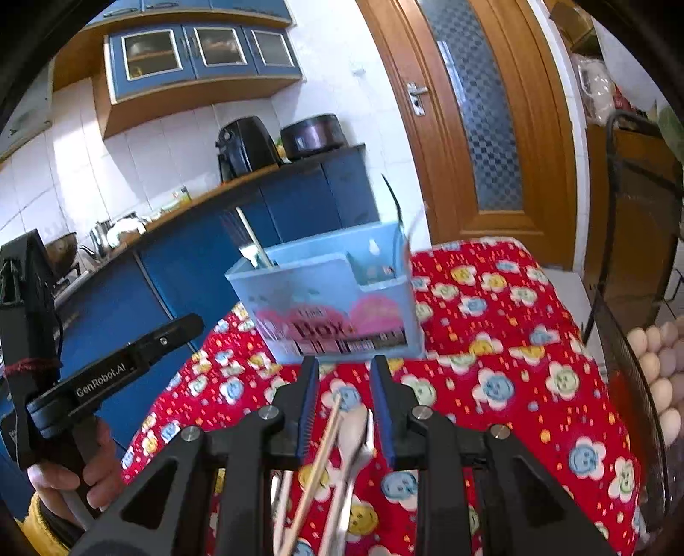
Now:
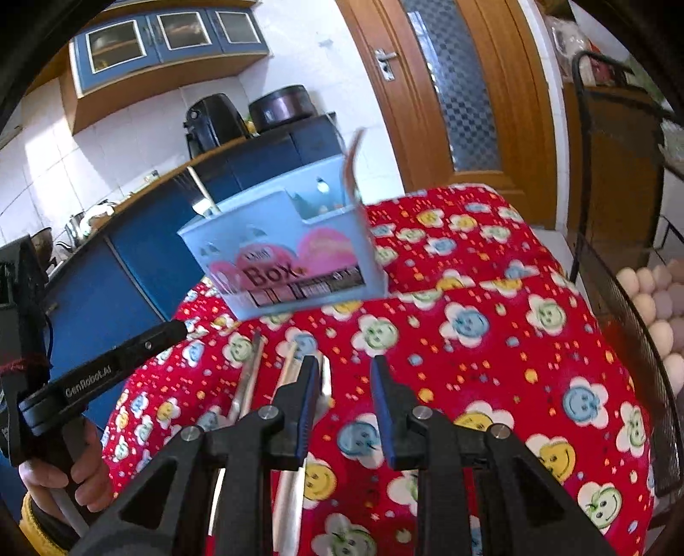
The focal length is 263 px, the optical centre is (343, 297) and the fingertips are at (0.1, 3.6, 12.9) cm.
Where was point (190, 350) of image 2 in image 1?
[228, 388]
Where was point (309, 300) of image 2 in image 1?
[354, 355]
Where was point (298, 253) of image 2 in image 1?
[350, 314]
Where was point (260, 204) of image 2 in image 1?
[319, 267]
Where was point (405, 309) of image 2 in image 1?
[443, 372]
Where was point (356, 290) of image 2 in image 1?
[399, 349]
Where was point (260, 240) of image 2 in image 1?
[314, 299]
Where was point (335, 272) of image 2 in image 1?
[382, 333]
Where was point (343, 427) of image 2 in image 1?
[385, 474]
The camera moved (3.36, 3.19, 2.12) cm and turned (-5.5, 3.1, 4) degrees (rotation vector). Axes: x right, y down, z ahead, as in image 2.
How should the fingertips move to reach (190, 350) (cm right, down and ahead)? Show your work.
Match in image 1: (228, 388)
Lens distortion: too large to triangulate
Estimated depth ≈ 28.2 cm
Right of the camera ≈ -18.9 cm
Down from the camera ≈ 6.7 cm
Offset = (right, down, depth) - fingertips = (-18.9, 6.7, 28.2) - (0.1, 3.6, 12.9) = (-19.0, 3.1, 15.3) cm
Is that point where the fingertips would close? no
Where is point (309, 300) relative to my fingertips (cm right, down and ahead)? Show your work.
Match in image 1: (354, 355)
Lens distortion: small
Corrected for the turn = (354, 355) rotated by (5.5, -3.1, -4) degrees = (343, 329)
Parallax in x = 343 - 309 = 34 px
Pixels from centre = 343 - 343 = 0 px
Depth = (focal length × move right - pixels from centre × move ahead) / parallax = (263 × 3.36 - 0 × 2.12) / 34 = (883.68 - 0) / 34 = 883.68 / 34 = 26.0 cm
Right of the camera = (x - centre x) × depth / focal length = (309 - 343) × 26.0 / 263 = -3.4 cm
Down from the camera = (y - centre y) × depth / focal length = (300 - 297) × 26.0 / 263 = 0.3 cm
Offset = (right, down, depth) - fingertips = (-3.4, 0.3, 26.0) - (0.1, 3.6, 12.9) = (-3.5, -3.3, 13.1) cm
Is that point where the fingertips would close? no
